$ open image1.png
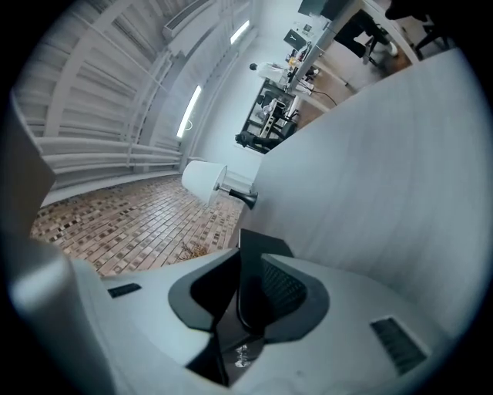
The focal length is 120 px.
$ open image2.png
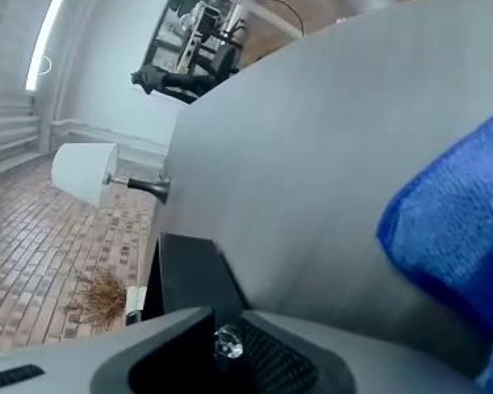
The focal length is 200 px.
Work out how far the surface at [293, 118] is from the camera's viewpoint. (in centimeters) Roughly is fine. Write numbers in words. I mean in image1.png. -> two hundred sixty-six centimetres
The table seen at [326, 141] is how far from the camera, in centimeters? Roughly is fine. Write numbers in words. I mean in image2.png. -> eleven centimetres
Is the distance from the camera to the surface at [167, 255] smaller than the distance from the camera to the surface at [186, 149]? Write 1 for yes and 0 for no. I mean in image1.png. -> 1
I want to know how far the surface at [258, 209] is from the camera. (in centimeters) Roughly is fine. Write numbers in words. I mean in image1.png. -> forty-five centimetres
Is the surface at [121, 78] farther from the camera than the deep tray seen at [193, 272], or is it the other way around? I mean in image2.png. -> the surface at [121, 78]
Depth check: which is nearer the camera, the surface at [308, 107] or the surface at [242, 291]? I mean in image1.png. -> the surface at [242, 291]
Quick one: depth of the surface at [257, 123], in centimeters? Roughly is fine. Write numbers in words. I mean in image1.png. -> three hundred thirty-four centimetres
